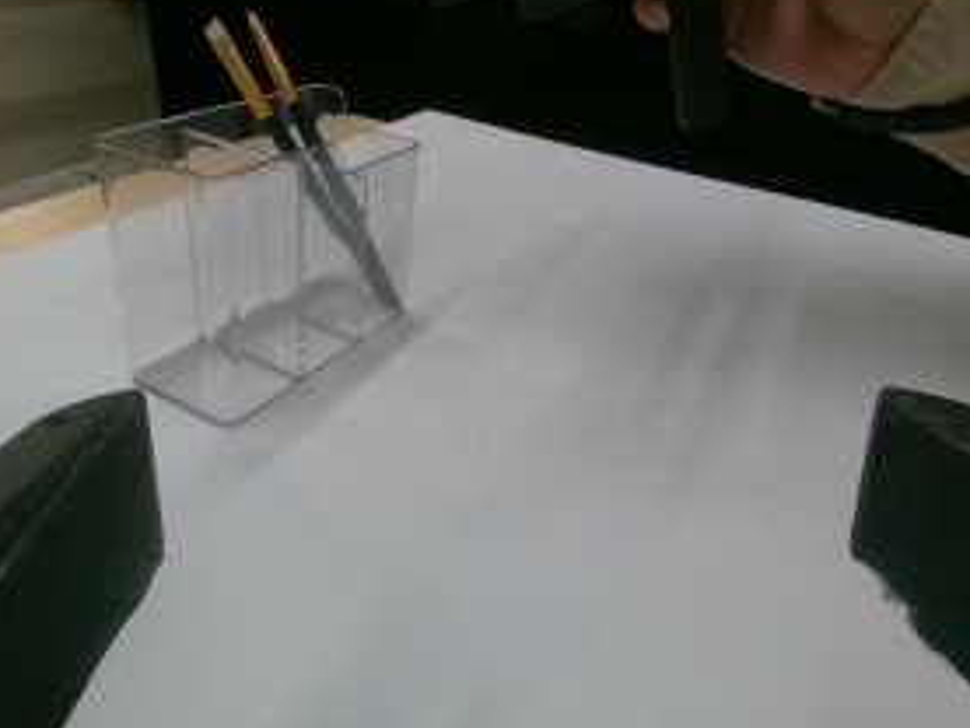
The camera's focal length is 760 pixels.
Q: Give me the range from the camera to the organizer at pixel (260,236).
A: 26.6 centimeters
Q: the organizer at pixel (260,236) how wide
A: 13.1 centimeters
